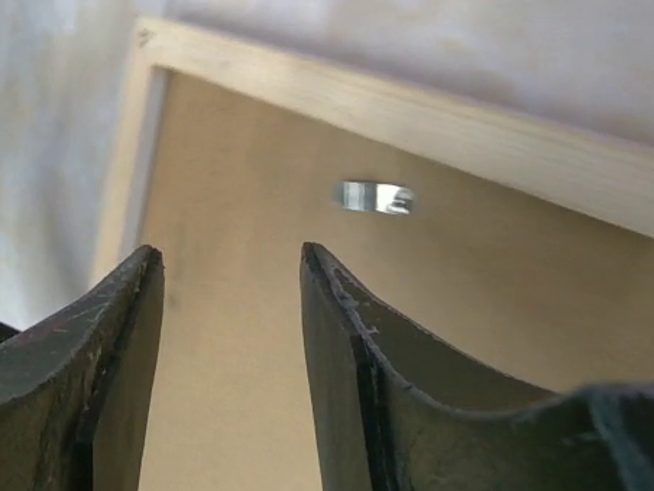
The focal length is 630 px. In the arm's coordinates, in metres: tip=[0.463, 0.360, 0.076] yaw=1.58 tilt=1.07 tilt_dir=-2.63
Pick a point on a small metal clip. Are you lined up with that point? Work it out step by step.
Small metal clip: pixel (376, 197)
Going straight down, the gripper lands at: (343, 240)
Gap right in the picture: about 0.015 m
Gap up in the picture: about 0.013 m
Picture right, in the arm's axes = (cos(yaw), sin(yaw)) = (cos(1.58), sin(1.58)) = (-0.009, 1.000)
Picture up, in the arm's axes = (-sin(yaw), cos(yaw)) = (-1.000, -0.009)
Move = gap right * picture right + gap up * picture up = 0.015 * (-0.009, 1.000) + 0.013 * (-1.000, -0.009) = (-0.013, 0.015) m
New position = tip + move = (0.463, 0.360) + (-0.013, 0.015) = (0.450, 0.375) m
Distance to move = sqrt((-0.013)^2 + 0.015^2) = 0.01985 m
Lined up (within 0.02 m)? 0.01985 < 0.02, so yes
